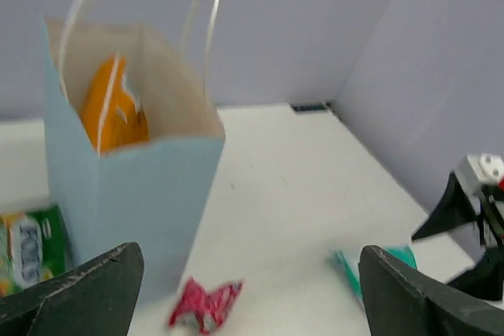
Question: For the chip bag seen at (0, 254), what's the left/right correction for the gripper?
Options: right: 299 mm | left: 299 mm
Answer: left: 299 mm

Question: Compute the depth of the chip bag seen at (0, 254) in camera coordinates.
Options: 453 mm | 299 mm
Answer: 453 mm

